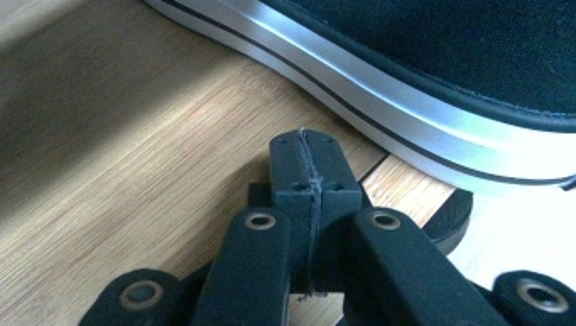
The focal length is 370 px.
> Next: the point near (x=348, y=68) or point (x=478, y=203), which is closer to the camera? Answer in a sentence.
The point near (x=348, y=68) is closest.
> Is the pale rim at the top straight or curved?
Curved
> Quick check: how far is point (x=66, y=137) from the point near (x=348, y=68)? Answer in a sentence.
I get 10.3 centimeters.
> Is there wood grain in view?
Yes, wood grain is visible.
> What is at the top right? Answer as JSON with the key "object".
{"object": "dark, fabric-like item with a pale, shiny curved rim"}
